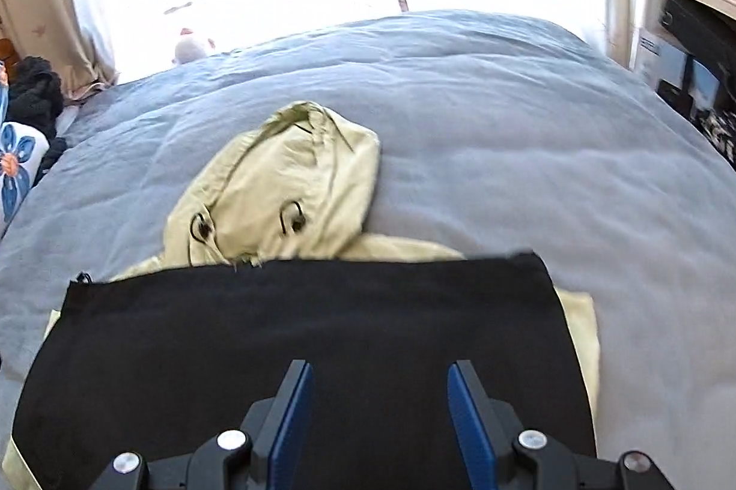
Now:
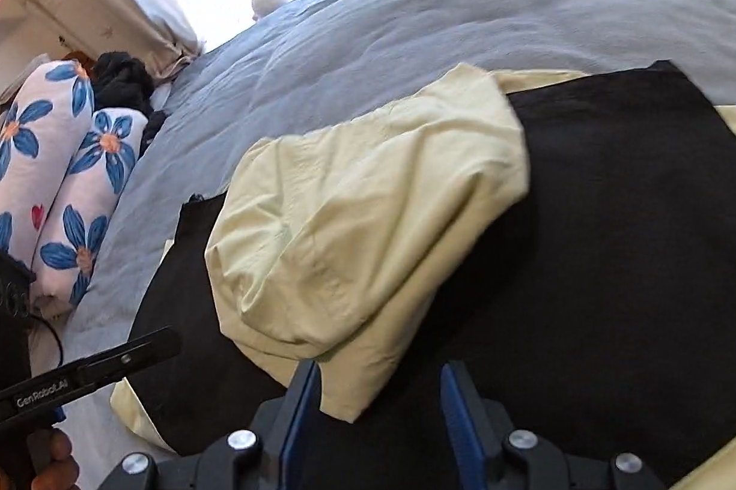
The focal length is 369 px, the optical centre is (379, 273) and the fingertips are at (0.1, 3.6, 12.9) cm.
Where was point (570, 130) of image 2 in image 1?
[421, 314]
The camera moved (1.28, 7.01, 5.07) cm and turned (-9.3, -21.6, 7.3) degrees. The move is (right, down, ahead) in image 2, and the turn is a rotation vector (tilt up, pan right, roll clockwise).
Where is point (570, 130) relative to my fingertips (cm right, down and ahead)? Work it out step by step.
Same point in image 1: (421, 314)
Lens distortion: too large to triangulate
Depth ≈ 20.5 cm
Right of the camera ≈ 12.5 cm
Down from the camera ≈ -9.4 cm
Offset = (right, down, depth) − fingertips = (12.5, -9.4, 20.5) − (0.1, 3.6, 12.9) = (12.4, -13.0, 7.6) cm
Between the fingers? no
